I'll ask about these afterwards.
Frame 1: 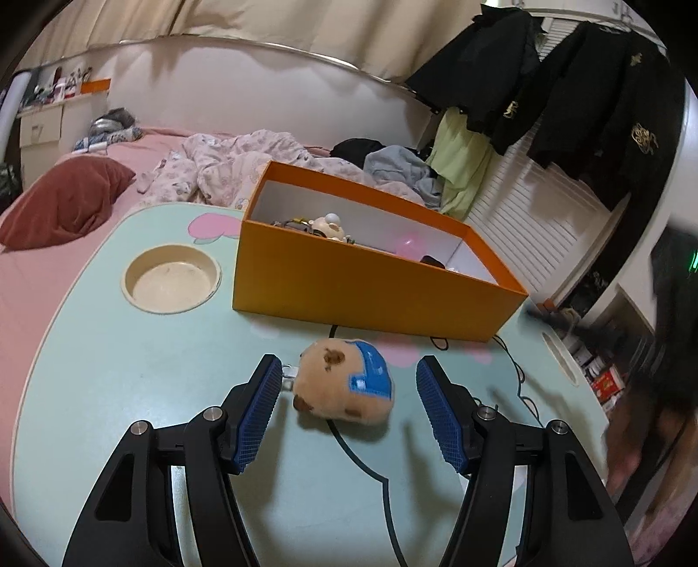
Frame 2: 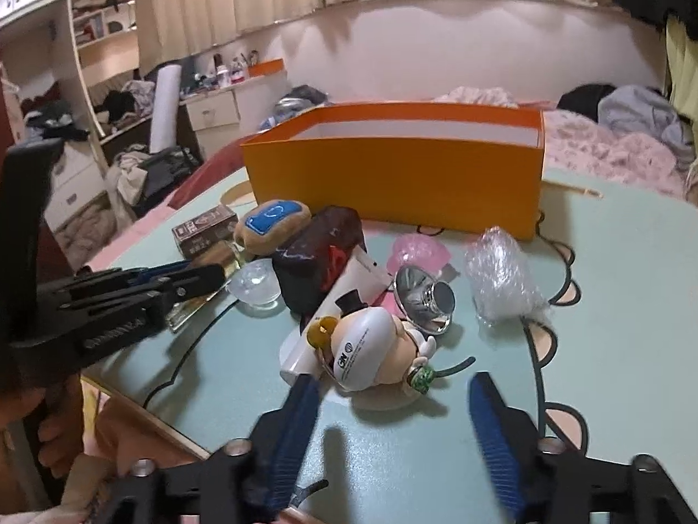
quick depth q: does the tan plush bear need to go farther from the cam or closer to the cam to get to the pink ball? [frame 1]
Farther.

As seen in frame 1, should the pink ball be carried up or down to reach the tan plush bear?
Down.

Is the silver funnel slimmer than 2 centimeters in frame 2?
No.

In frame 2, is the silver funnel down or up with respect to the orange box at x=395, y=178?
Down.

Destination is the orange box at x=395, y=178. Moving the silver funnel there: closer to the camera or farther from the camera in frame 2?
Farther.

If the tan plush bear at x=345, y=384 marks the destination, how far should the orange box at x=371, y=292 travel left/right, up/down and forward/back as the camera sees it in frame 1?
Left by 1.6 centimeters; down by 4.3 centimeters; back by 4.7 centimeters.

